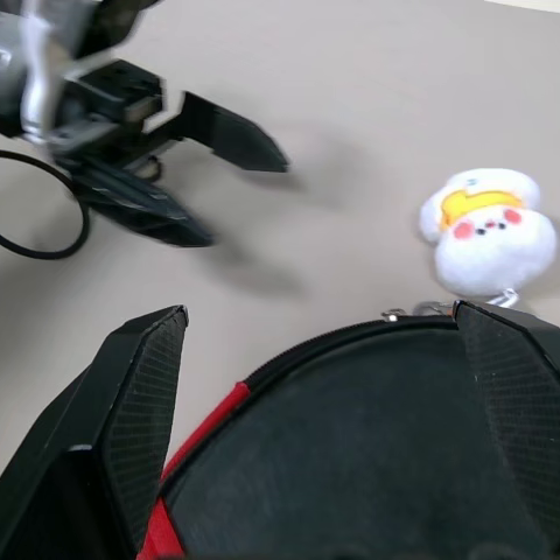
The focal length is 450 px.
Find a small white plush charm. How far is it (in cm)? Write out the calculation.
Location: (487, 228)
Endpoints: (436, 251), (538, 213)
Span in the image = √((538 − 436)² + (251 − 213)²) = 109 px
Physical span ≈ 5.0 cm
Depth = focal length × physical span ÷ span in the image = 450 × 5.0 ÷ 109 = 20.6 cm
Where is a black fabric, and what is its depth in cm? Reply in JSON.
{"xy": [365, 455], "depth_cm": 18.1}
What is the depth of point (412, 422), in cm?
18.4
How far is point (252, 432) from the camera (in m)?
0.192
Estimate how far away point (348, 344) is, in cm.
20.6
